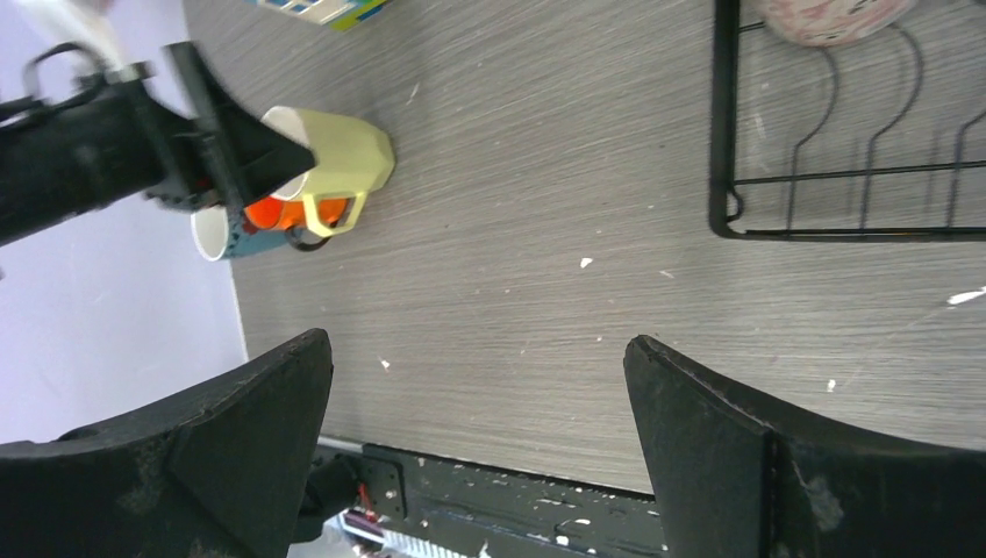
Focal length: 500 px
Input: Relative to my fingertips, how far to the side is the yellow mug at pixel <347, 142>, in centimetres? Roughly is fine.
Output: 12 centimetres left
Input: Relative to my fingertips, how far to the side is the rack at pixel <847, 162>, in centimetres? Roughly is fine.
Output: 22 centimetres right
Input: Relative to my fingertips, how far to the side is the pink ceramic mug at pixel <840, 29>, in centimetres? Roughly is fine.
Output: 18 centimetres right
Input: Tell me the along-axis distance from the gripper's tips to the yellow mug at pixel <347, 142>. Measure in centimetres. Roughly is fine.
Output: 32 centimetres
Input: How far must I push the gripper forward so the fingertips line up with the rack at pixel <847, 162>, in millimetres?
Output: 161 millimetres
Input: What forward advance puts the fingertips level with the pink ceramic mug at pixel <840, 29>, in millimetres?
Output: 172 millimetres
